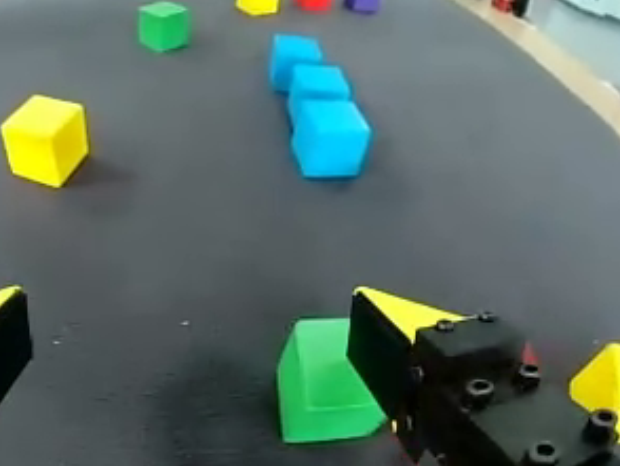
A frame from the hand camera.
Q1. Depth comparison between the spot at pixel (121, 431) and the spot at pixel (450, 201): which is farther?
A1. spot at pixel (450, 201)

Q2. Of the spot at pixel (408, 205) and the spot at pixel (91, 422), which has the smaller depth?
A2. spot at pixel (91, 422)

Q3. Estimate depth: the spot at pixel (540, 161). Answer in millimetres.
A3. 293

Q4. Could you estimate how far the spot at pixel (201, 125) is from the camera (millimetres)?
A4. 245

